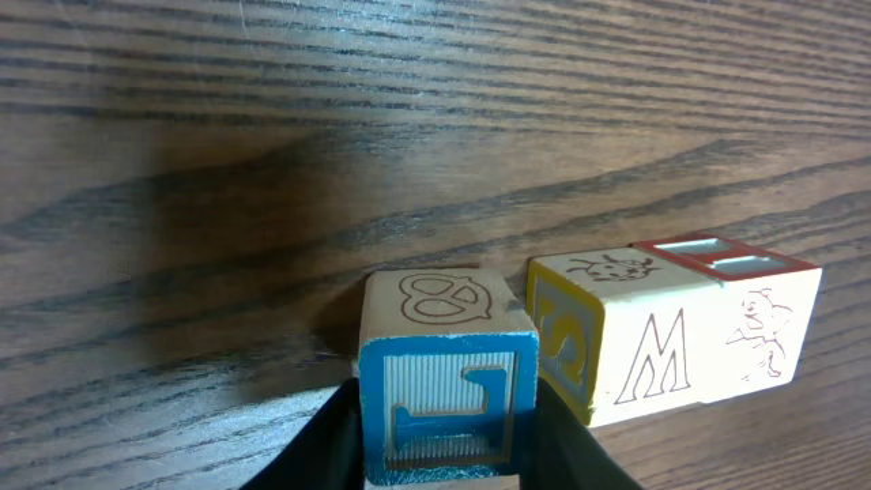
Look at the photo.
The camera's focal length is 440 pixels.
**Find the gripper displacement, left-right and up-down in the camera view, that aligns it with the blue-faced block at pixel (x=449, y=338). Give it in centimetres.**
Right: 0.3 cm / up: 2.7 cm

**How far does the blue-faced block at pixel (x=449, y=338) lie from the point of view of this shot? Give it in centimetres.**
7.2 cm

